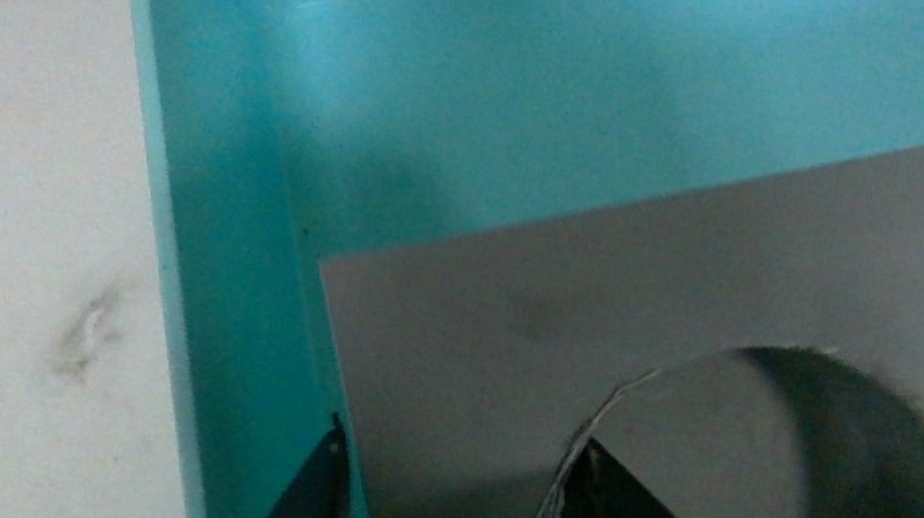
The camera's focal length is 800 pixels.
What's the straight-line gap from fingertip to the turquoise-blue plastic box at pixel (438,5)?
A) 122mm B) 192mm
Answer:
B
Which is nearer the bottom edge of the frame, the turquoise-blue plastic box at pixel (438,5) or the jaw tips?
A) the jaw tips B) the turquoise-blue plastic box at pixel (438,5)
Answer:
A
